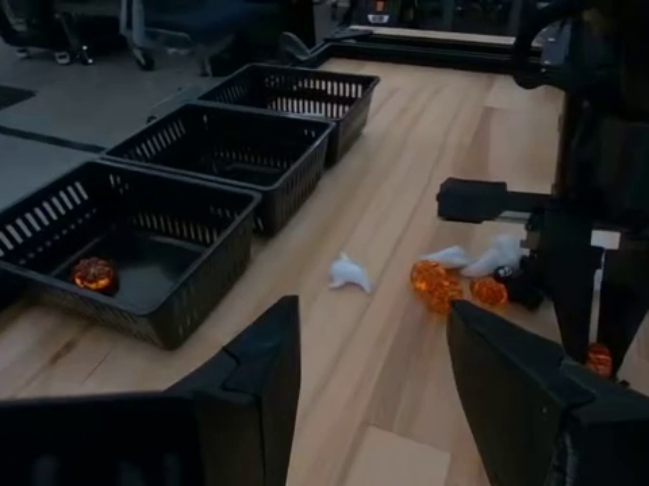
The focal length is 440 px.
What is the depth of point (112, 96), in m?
2.79
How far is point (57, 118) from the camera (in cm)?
254.5
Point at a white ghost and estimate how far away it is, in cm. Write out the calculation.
Pixel: (348, 272)
Edges: (330, 269), (365, 273)
Size in the image = sqrt((365 - 330)^2 + (273 - 269)^2) = 35 px
Physical size ≈ 2.3 cm
Depth = focal length * physical size / size in the image = 440 * 2.3 / 35 = 28.9 cm
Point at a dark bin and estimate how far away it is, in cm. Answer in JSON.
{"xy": [242, 147], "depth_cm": 41.0}
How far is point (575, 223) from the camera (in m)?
0.21
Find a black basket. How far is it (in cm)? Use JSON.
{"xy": [165, 224], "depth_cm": 33.1}
